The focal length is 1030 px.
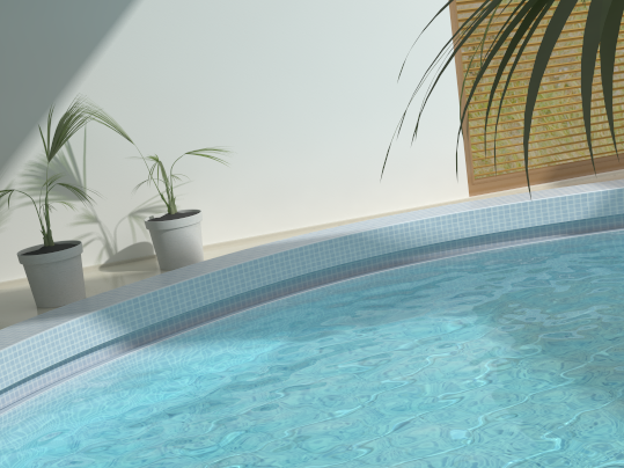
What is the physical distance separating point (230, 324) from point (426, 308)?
4.26 ft

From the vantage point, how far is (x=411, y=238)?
7.64 m

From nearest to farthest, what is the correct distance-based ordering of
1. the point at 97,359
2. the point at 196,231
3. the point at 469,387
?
the point at 469,387, the point at 97,359, the point at 196,231

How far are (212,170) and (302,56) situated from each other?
1.12 m

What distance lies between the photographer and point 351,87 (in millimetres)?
8156

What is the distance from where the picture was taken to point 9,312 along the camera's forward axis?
6.92m

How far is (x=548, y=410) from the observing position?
4.57 m

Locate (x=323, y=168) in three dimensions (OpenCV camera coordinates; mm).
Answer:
(96, -515, 8210)

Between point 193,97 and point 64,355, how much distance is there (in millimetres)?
2565

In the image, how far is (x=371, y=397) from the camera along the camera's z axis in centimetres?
508

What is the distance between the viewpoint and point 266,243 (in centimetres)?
753

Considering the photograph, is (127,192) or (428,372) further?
(127,192)

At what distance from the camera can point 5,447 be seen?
17.0 feet

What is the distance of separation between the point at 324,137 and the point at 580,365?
3.63m

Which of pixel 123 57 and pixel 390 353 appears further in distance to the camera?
pixel 123 57

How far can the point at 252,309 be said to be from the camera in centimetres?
709

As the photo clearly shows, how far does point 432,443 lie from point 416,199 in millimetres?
4189

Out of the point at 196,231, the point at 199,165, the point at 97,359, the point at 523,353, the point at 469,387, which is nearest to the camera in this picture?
the point at 469,387

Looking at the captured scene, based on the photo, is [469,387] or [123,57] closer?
[469,387]

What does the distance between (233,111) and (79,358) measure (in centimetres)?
251

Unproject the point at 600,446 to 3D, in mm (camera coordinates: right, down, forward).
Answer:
(1189, 876, 4114)

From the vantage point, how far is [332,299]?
705 cm

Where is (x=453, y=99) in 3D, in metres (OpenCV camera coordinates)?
(1.15, -1.09, 8.36)
